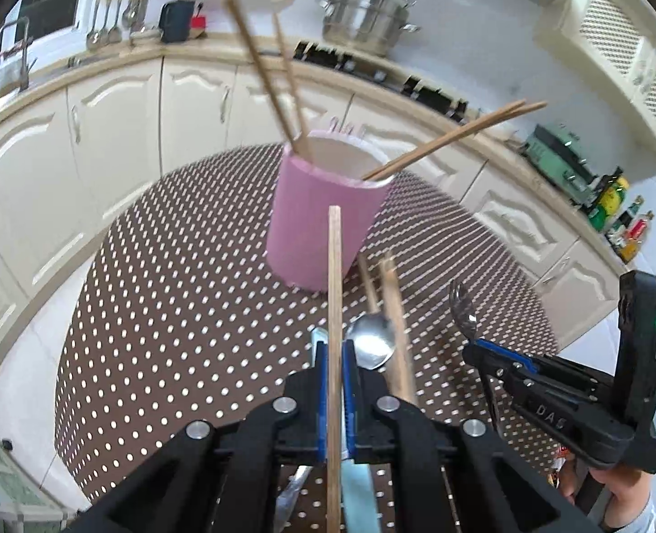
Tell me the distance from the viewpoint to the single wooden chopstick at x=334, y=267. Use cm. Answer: Somewhere near 13 cm.
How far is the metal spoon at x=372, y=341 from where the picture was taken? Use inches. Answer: Around 8 in.
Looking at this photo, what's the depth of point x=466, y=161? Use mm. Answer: About 653 mm.
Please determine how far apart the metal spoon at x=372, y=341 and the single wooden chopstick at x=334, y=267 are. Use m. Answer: Estimated: 0.10 m.
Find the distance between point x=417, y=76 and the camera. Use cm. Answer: 68 cm, roughly.
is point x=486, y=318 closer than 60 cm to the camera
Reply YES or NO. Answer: YES
